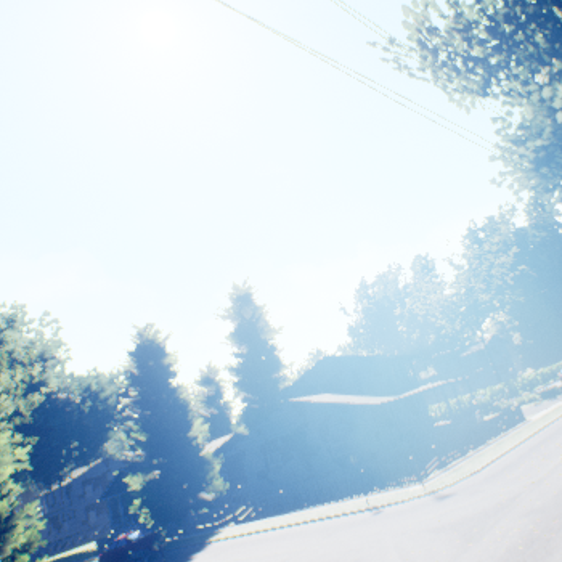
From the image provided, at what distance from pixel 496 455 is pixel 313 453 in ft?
50.5

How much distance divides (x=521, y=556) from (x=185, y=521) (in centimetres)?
3290

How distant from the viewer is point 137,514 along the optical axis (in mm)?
65337

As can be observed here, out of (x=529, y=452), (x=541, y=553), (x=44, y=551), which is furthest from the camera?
(x=44, y=551)

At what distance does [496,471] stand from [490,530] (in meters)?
8.69

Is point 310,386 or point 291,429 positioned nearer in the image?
point 291,429

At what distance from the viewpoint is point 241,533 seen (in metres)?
29.8

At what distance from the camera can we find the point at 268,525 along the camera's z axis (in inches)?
1140

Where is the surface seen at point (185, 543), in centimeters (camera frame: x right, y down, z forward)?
(-557, 1622, 3431)

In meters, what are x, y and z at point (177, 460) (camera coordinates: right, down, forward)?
(-7.00, 12.66, 39.09)

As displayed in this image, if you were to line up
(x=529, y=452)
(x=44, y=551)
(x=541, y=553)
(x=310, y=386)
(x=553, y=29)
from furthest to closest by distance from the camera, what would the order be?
(x=44, y=551)
(x=310, y=386)
(x=529, y=452)
(x=541, y=553)
(x=553, y=29)

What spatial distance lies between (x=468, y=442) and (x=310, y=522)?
1064cm

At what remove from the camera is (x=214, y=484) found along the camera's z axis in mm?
40107

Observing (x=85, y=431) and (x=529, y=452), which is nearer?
(x=529, y=452)

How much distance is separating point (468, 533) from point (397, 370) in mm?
34901

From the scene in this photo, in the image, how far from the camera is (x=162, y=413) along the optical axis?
4053 centimetres

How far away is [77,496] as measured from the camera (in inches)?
3174

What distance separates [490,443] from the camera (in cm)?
2999

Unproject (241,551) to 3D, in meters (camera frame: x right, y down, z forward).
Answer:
(-1.52, 12.20, 24.69)

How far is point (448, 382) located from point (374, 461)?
10.2 meters

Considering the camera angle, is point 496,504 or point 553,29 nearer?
point 553,29

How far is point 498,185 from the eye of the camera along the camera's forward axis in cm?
1931

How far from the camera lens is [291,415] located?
3880 cm
